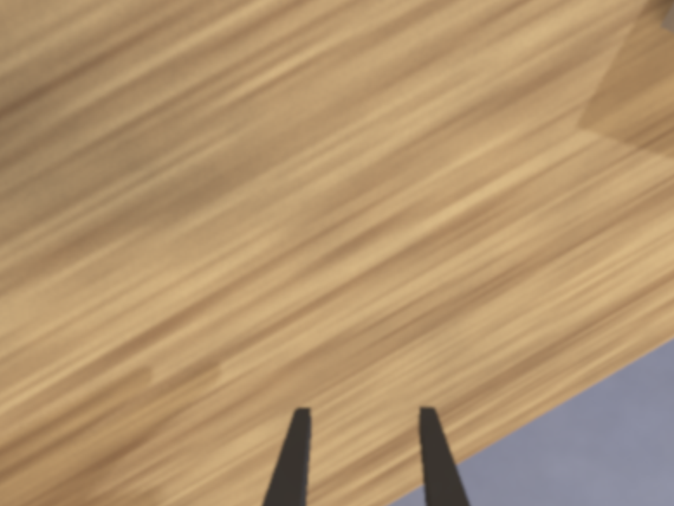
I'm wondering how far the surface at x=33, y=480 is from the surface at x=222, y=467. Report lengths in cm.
4.7 cm
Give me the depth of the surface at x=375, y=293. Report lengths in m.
0.176 m
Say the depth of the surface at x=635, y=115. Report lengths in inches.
6.8 in
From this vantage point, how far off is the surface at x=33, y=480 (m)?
0.173 m
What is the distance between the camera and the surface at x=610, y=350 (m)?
0.227 m
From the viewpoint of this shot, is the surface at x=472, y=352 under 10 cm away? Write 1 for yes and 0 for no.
0
